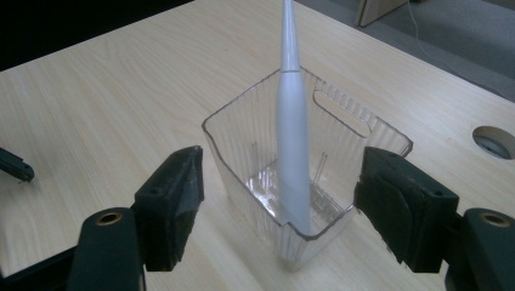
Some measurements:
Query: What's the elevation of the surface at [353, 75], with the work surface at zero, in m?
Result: 0.000 m
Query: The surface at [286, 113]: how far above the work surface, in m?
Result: 0.104 m
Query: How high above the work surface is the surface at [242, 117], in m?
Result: 0.090 m
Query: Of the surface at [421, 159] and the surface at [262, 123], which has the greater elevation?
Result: the surface at [262, 123]
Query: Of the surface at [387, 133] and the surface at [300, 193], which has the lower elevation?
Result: the surface at [300, 193]
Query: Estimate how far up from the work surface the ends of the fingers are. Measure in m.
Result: 0.148 m
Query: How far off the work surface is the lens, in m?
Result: 0.242 m
